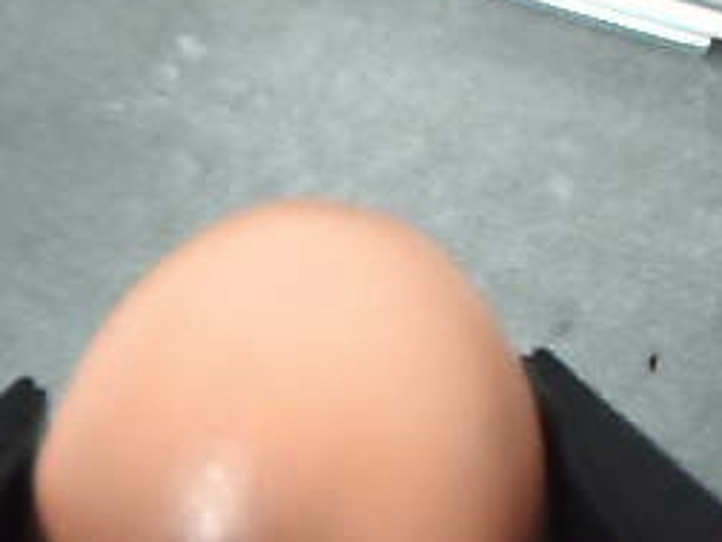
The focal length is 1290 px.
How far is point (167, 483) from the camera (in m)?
0.088
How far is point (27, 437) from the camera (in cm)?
10.6
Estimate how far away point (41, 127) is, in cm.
41.1
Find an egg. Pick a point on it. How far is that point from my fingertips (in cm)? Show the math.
Where the fingertips would meet: pixel (285, 407), depth ≈ 12.3 cm
Egg: pixel (293, 457), depth ≈ 8.7 cm
Ahead = object depth - fingertip depth = 8.7 - 12.3 = -3.6 cm
Right of the fingertips ≈ 0.0 cm
Down from the fingertips ≈ -0.5 cm
Straight-line distance = sqrt(ahead^2 + right^2 + down^2) = sqrt((-3.6)^2 + 0.0^2 + (-0.5)^2) = 3.6 cm
